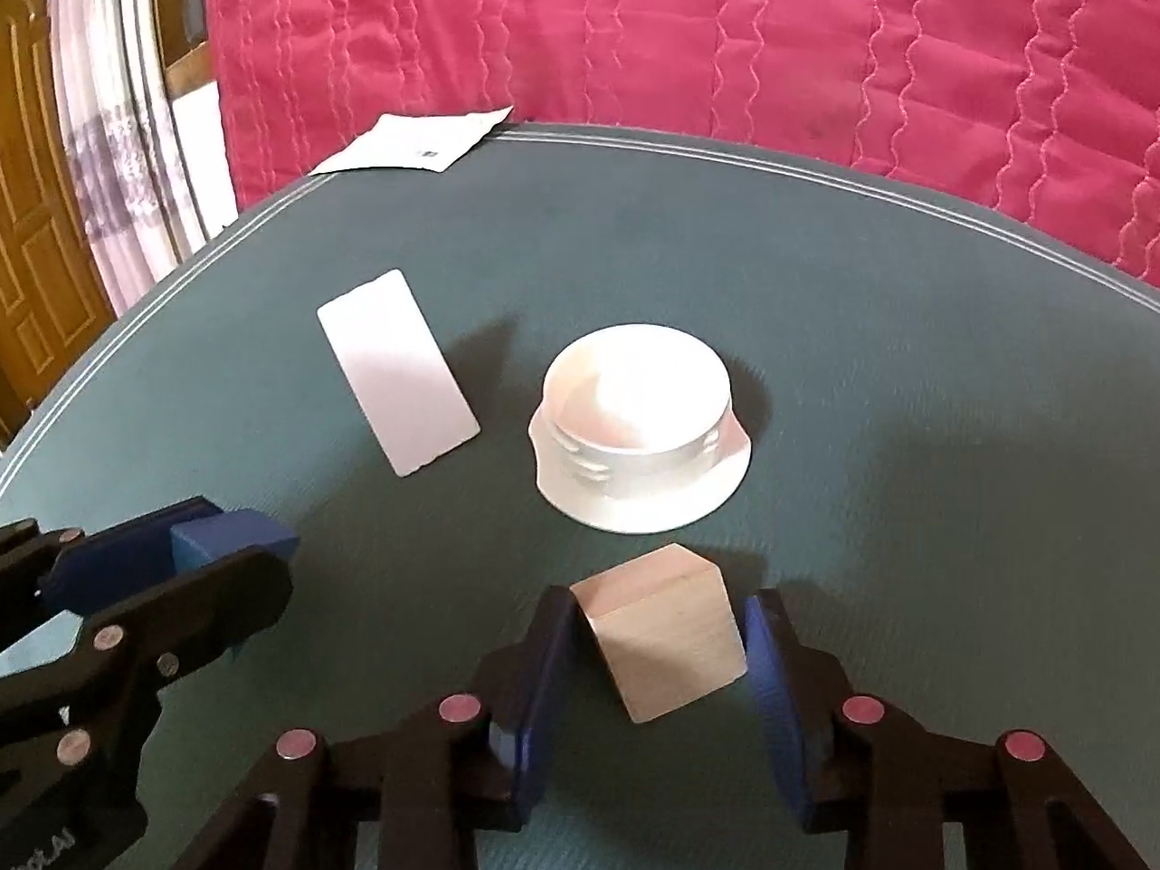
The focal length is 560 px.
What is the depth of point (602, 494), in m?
0.14
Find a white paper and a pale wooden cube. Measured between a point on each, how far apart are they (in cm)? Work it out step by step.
White paper: at (382, 340), depth ~ 15.1 cm
Pale wooden cube: at (663, 622), depth ~ 11.3 cm
Gap in the image plane ~ 10.9 cm
Depth gap = 15.1 - 11.3 = 3.8 cm
Total distance = sqrt(gap in the image plane**2 + depth gap**2) = sqrt(10.9**2 + 3.8**2) = 11.5 cm
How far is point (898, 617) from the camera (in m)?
0.13
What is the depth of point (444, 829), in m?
0.05
